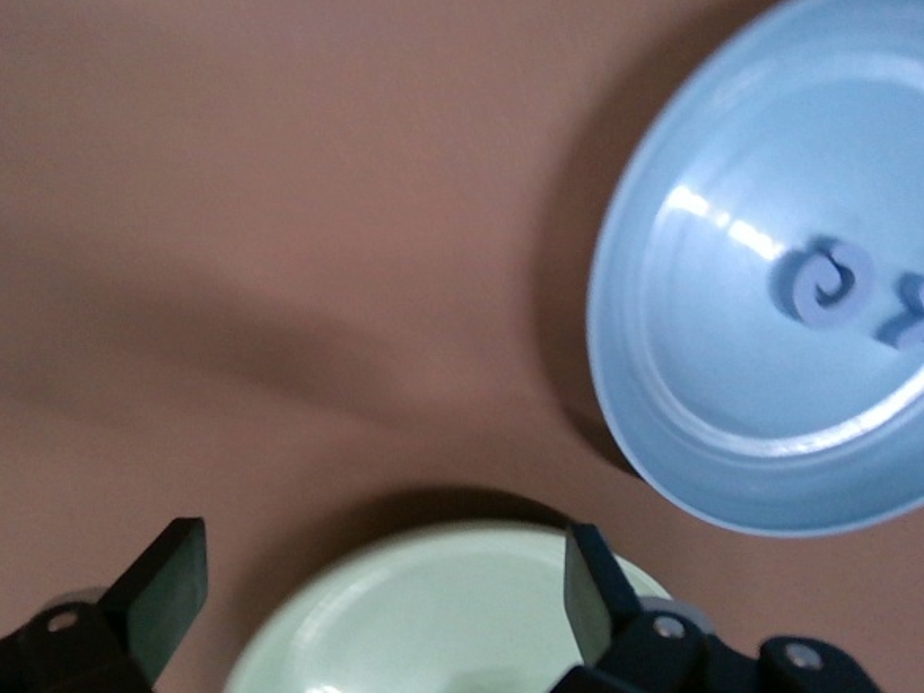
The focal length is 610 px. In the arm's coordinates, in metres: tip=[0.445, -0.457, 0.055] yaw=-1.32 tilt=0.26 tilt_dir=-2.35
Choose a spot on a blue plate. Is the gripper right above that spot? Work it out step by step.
Blue plate: pixel (757, 292)
Where the gripper would land: (373, 441)
Gap right in the image ≈ 0.140 m
Gap up in the image ≈ 0.050 m
Image right, in the arm's axes = (cos(yaw), sin(yaw)) = (cos(-1.32), sin(-1.32)) = (0.248, -0.969)
Image up, in the arm's axes = (-sin(yaw), cos(yaw)) = (0.969, 0.248)
Move = gap right × image right + gap up × image up = 0.140 × (0.248, -0.969) + 0.050 × (0.969, 0.248) = (0.083, -0.123) m
Target = tip + move = (0.445, -0.457) + (0.083, -0.123) = (0.528, -0.580) m
Distance to move = √(0.083² + (-0.123)²) = 0.148 m
Lined up (within 0.02 m)? 0.148 ≥ 0.02, so no
